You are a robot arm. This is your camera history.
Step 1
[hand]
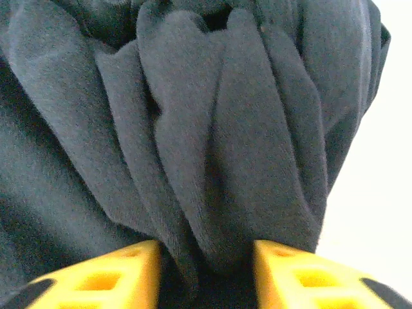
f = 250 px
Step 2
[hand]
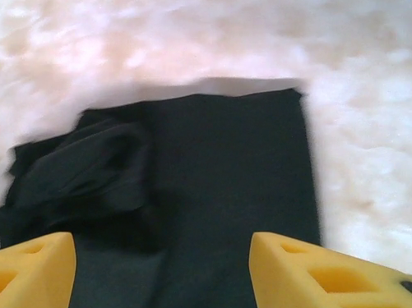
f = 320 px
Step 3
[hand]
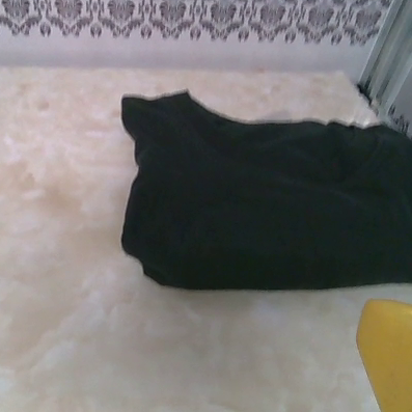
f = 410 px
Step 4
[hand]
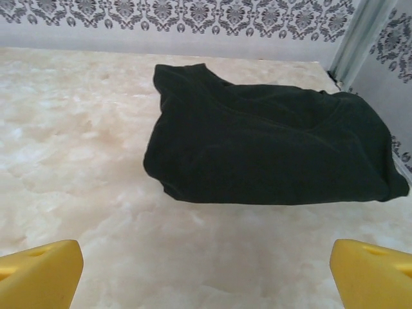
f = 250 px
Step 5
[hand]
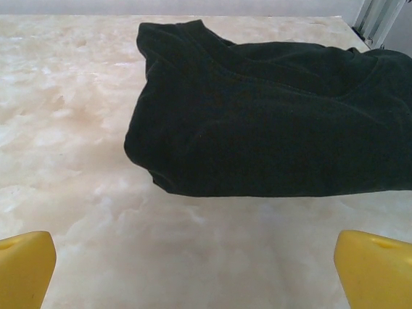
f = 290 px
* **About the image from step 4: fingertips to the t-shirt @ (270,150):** 5.9 inches.
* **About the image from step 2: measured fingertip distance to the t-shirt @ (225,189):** 7.2 inches.
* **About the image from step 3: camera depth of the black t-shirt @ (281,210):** 10.8 inches.
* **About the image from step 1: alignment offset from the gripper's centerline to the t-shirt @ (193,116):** 0.2 inches to the left and 2.0 inches up.
